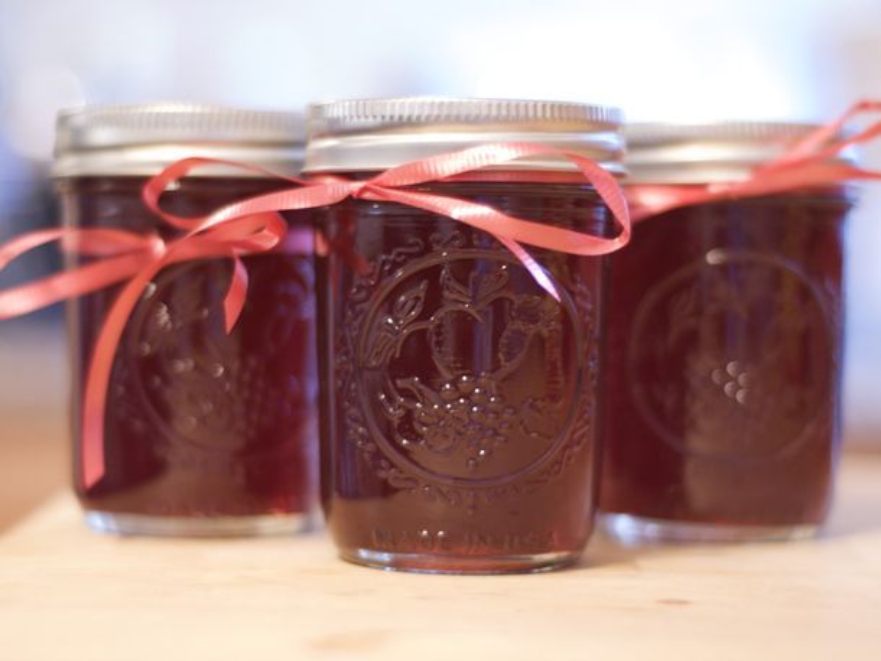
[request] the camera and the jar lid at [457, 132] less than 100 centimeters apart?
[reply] Yes
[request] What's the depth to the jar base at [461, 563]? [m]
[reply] 0.485
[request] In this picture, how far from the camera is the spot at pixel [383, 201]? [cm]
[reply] 47.9
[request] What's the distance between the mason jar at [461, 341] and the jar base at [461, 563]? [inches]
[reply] 1.9
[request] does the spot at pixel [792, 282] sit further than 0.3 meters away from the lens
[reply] Yes
